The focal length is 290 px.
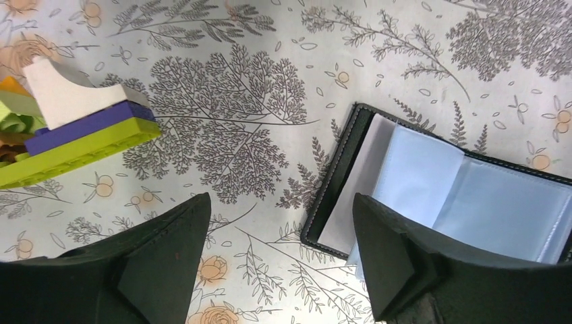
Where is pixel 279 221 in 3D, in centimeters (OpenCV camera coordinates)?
(-0.5, 3.9, 20.2)

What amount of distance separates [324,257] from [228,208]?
0.076 m

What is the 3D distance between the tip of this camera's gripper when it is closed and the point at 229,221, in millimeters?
67

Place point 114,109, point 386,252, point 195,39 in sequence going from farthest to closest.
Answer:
point 195,39, point 114,109, point 386,252

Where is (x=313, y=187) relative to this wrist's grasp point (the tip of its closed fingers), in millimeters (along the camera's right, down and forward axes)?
(21, -3, 53)

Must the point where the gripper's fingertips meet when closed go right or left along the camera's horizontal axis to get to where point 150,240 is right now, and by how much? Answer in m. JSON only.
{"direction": "left", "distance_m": 0.038}

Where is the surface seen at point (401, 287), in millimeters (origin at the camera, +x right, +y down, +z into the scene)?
(35, 37, 88)

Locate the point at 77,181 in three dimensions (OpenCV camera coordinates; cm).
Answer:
(-14.3, 1.1, 19.6)

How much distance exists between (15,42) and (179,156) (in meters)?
0.132

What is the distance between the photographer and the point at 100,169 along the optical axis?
7.73 inches

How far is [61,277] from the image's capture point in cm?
5.0

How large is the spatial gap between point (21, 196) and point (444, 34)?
1.024 ft

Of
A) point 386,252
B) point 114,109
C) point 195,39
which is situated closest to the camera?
point 386,252

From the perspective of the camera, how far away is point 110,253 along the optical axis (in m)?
0.071

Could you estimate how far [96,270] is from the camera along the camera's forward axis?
59 millimetres

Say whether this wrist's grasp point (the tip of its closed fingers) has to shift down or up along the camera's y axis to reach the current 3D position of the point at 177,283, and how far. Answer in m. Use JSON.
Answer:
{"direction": "down", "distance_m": 0.024}

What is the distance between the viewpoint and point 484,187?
205 mm

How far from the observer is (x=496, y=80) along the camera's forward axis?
0.669 feet

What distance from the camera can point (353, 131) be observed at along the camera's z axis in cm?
20.1

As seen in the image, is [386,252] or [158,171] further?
[158,171]

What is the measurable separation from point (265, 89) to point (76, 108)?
0.112 m

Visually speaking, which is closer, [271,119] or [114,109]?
[114,109]

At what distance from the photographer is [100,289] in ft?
0.199

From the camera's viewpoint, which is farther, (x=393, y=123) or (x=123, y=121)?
(x=393, y=123)

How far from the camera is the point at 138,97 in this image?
0.183m

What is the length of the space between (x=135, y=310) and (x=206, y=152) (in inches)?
5.24

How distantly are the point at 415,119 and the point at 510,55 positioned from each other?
0.272 ft
